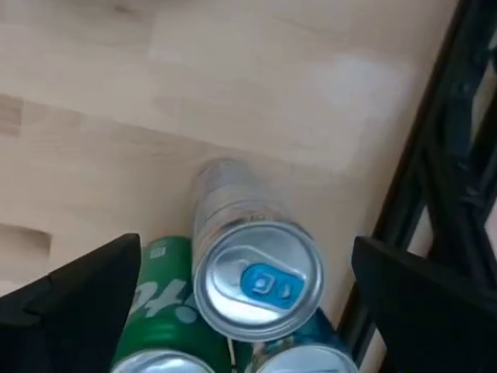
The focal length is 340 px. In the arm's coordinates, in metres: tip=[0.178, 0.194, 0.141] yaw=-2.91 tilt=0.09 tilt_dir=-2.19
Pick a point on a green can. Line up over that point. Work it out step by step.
Green can: pixel (170, 343)
Going straight down, the gripper lands at: (237, 213)
Offset right in the picture ~ -0.028 m
Offset up in the picture ~ -0.063 m
Picture right, in the arm's axes = (cos(yaw), sin(yaw)) = (cos(-2.91), sin(-2.91)) = (-0.973, -0.230)
Picture up, in the arm's axes = (-sin(yaw), cos(yaw)) = (0.230, -0.973)
Move = offset right * picture right + offset up * picture up = -0.028 * (-0.973, -0.230) + (-0.063) * (0.230, -0.973) = (0.013, 0.068) m
New position = tip + move = (0.178, 0.194) + (0.013, 0.068) = (0.191, 0.262) m
Length of the move = sqrt(0.013**2 + 0.068**2) = 0.069 m
Lined up already (within 0.02 m)? 0.069 >= 0.02, so no
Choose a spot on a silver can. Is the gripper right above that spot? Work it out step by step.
Silver can: pixel (257, 258)
Going straight down, the gripper lands at: (237, 213)
Offset right in the picture ~ 0.008 m
Offset up in the picture ~ -0.016 m
Picture right, in the arm's axes = (cos(yaw), sin(yaw)) = (cos(-2.91), sin(-2.91)) = (-0.973, -0.230)
Picture up, in the arm's axes = (-sin(yaw), cos(yaw)) = (0.230, -0.973)
Move = offset right * picture right + offset up * picture up = 0.008 * (-0.973, -0.230) + (-0.016) * (0.230, -0.973) = (-0.011, 0.014) m
New position = tip + move = (0.178, 0.194) + (-0.011, 0.014) = (0.167, 0.208) m
Length of the move = sqrt((-0.011)**2 + 0.014**2) = 0.018 m
Lined up (within 0.02 m)? 0.018 < 0.02, so yes
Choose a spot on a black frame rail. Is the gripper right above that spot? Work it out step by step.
Black frame rail: pixel (453, 167)
Going straight down, the gripper lands at: (237, 213)
Offset right in the picture ~ 0.163 m
Offset up in the picture ~ -0.007 m, ignoring height (the point only appears above the landing spot because of the viewpoint)
Picture right, in the arm's axes = (cos(yaw), sin(yaw)) = (cos(-2.91), sin(-2.91)) = (-0.973, -0.230)
Picture up, in the arm's axes = (-sin(yaw), cos(yaw)) = (0.230, -0.973)
Move = offset right * picture right + offset up * picture up = 0.163 * (-0.973, -0.230) + (-0.007) * (0.230, -0.973) = (-0.160, -0.031) m
New position = tip + move = (0.178, 0.194) + (-0.160, -0.031) = (0.018, 0.163) m
Length of the move = sqrt((-0.160)**2 + (-0.031)**2) = 0.163 m
Lined up (within 0.02 m)? 0.163 >= 0.02, so no
